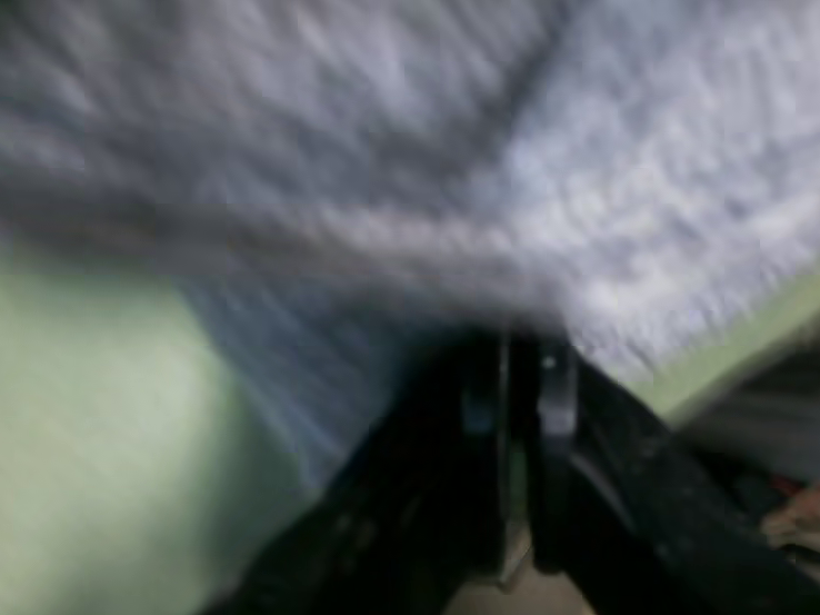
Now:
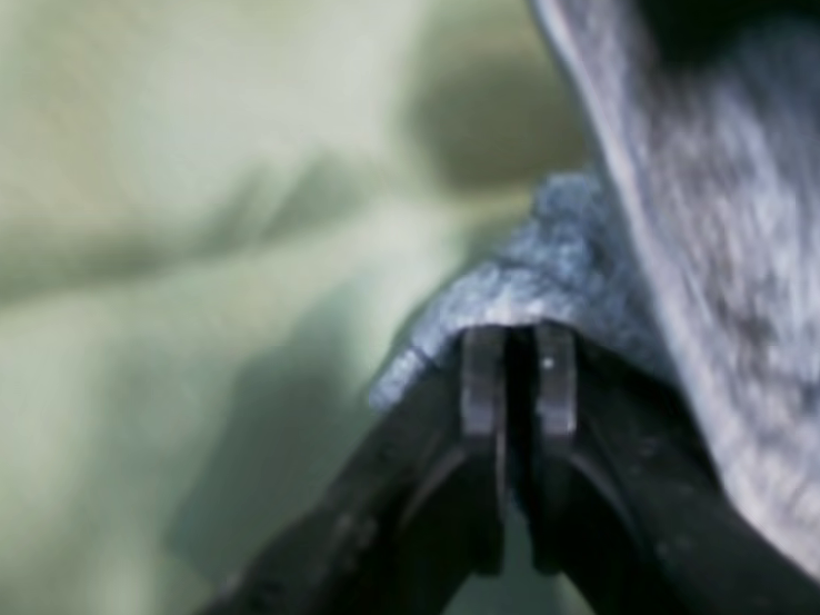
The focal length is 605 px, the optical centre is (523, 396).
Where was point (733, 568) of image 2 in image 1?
on the gripper
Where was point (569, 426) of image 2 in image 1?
on the gripper
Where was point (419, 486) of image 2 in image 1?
on the gripper
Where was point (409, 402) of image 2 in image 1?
on the gripper
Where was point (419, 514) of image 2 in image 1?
on the gripper
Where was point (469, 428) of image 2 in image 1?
on the gripper
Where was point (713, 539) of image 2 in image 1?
on the gripper
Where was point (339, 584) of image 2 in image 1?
on the gripper
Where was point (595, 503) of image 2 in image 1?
on the gripper
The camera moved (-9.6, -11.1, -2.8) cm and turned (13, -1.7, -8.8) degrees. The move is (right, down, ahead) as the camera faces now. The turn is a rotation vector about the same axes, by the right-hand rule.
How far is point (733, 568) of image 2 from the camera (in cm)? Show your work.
Same point in image 1: it moves with the camera, so can't triangulate
Depth ≈ 6.3 cm
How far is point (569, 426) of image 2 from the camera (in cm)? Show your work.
Same point in image 1: it moves with the camera, so can't triangulate
Depth ≈ 8.5 cm
